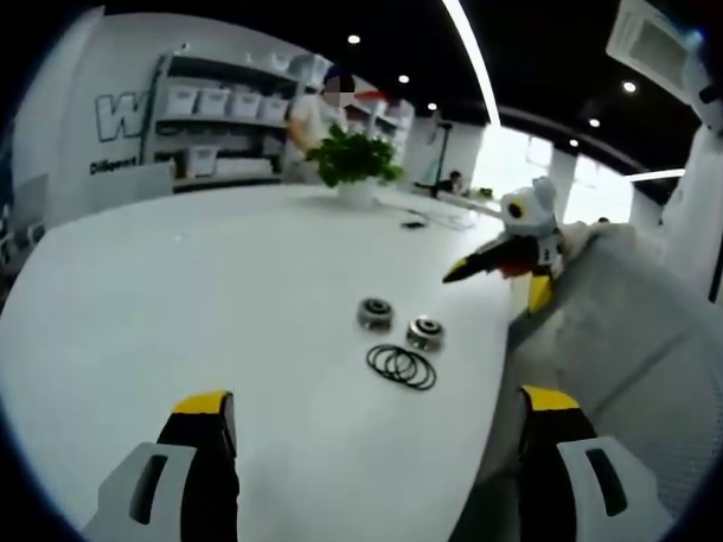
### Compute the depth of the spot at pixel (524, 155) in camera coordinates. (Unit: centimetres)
396.2 centimetres

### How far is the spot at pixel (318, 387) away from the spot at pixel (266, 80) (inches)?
111.7 inches

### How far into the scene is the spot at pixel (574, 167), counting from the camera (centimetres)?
340.4 centimetres

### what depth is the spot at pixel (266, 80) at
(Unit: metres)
1.902 metres

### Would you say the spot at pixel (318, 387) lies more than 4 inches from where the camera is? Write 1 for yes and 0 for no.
1

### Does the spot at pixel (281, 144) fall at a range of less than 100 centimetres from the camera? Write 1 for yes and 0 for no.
0

